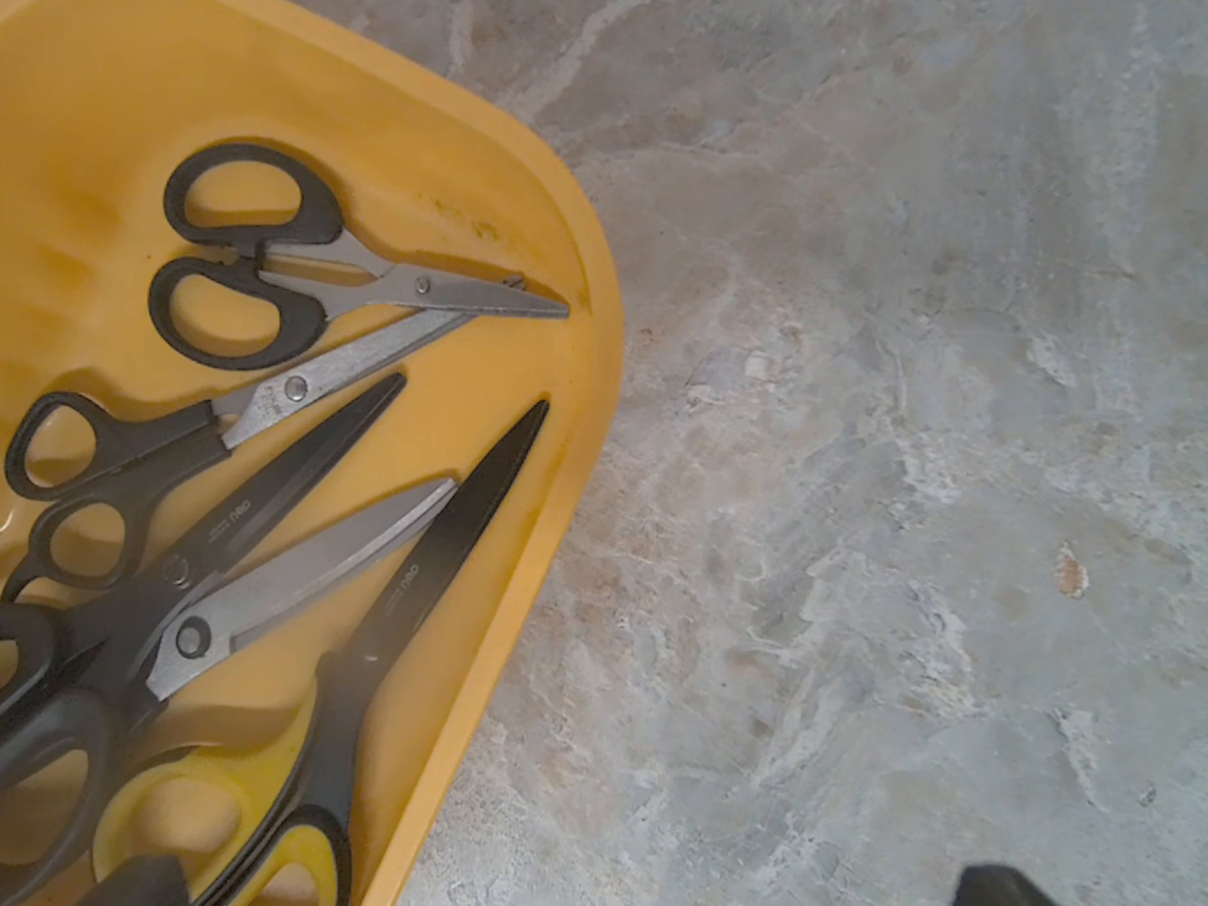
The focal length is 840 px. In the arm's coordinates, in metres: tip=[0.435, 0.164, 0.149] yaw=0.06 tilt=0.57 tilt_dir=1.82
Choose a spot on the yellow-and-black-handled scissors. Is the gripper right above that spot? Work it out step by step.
Yellow-and-black-handled scissors: pixel (290, 783)
Spot straight below the gripper: (633, 661)
Offset right in the image ≈ -0.091 m
Offset up in the image ≈ -0.031 m
Image right, in the arm's axes = (cos(yaw), sin(yaw)) = (cos(0.06), sin(0.06)) = (0.998, 0.060)
Image up, in the arm's axes = (-sin(yaw), cos(yaw)) = (-0.060, 0.998)
Move = offset right · image right + offset up · image up = -0.091 · (0.998, 0.060) + (-0.031) · (-0.060, 0.998) = (-0.089, -0.036) m
Target = tip + move = (0.435, 0.164) + (-0.089, -0.036) = (0.346, 0.128) m
Length of the move = √((-0.089)² + (-0.036)²) = 0.096 m
Lined up (within 0.02 m)? 0.096 ≥ 0.02, so no
